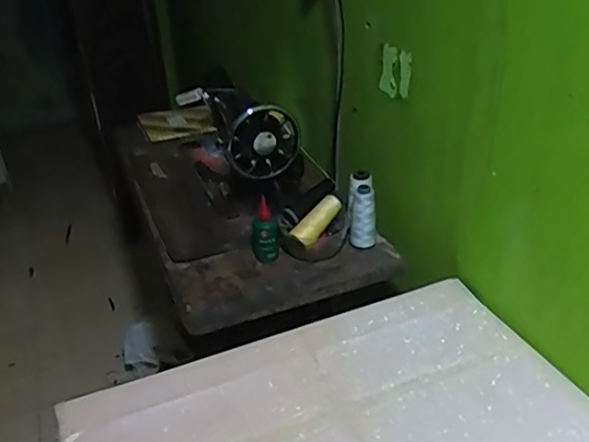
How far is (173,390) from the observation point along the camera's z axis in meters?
0.76

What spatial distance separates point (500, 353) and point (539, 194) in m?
0.23

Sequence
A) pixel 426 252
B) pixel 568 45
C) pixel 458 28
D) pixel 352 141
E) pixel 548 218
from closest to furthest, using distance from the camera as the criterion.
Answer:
1. pixel 568 45
2. pixel 548 218
3. pixel 458 28
4. pixel 426 252
5. pixel 352 141

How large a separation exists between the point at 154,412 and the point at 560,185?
1.880ft

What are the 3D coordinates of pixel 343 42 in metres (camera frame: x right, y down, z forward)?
(0.096, -0.347, 1.128)

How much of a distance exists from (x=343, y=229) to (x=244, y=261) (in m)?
0.19

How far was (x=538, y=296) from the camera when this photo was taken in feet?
2.58

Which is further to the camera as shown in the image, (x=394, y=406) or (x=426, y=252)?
(x=426, y=252)

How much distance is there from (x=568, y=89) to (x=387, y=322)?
15.71 inches

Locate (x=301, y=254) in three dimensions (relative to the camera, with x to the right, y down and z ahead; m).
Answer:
(0.012, 0.059, 1.018)

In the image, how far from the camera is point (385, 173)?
1105mm

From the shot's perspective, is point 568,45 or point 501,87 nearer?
point 568,45

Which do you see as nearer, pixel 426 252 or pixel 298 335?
pixel 298 335

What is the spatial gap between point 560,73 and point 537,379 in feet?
1.27

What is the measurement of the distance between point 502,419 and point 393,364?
153 millimetres

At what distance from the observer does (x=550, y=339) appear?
2.582ft

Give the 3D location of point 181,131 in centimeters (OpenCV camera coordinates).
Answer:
(-30.9, -24.6, 158.4)

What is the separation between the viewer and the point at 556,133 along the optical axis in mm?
683

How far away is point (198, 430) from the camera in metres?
0.71

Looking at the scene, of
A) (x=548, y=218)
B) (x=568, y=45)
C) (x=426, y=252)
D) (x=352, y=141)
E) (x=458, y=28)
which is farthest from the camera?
(x=352, y=141)

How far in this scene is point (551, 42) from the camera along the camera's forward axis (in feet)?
2.20

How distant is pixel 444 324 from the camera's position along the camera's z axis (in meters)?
0.84

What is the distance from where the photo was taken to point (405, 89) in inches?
39.61
